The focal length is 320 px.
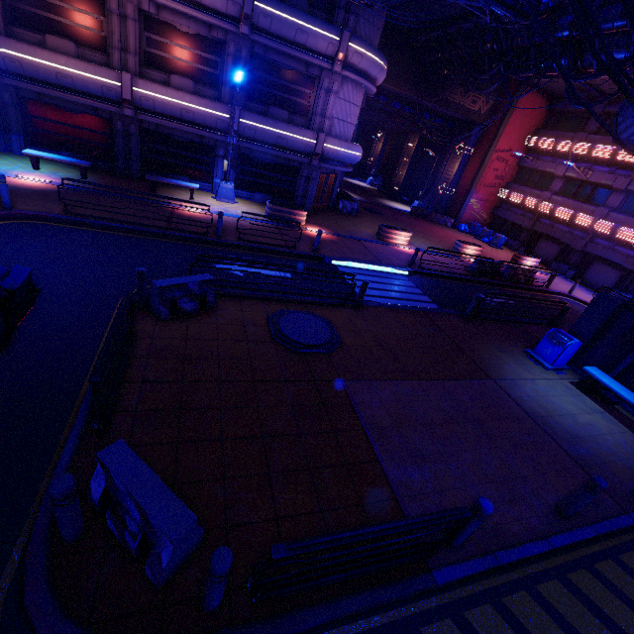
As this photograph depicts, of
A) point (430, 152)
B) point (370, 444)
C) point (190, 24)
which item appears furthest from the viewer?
point (430, 152)

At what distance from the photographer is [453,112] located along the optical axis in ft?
92.9

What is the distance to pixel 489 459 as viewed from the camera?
666 cm

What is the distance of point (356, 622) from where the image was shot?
13.0 feet

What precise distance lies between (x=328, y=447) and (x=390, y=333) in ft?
17.0

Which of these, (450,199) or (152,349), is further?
(450,199)

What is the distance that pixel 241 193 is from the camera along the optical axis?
1973cm

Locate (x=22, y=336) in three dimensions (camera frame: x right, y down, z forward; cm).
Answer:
(-597, 39, 642)

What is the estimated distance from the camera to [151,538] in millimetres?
3572

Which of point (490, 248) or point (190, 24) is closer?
point (190, 24)

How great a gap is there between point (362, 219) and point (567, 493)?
21071 mm

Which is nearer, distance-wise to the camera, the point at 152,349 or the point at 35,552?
the point at 35,552

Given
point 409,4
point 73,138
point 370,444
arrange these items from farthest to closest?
1. point 409,4
2. point 73,138
3. point 370,444

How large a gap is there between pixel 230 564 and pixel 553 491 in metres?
6.56

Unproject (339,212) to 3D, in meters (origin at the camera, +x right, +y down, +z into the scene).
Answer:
(1.71, -7.99, 24.25)

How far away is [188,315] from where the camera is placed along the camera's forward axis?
8148 millimetres

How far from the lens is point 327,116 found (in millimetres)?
18484

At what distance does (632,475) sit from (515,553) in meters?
4.78

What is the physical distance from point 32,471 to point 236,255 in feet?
31.2

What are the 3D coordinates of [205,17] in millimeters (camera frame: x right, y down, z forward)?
(-5095, -13700, 14492)

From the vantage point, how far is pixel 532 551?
5.18 m

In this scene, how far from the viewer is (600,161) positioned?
80.6 feet

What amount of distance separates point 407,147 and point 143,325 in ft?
137
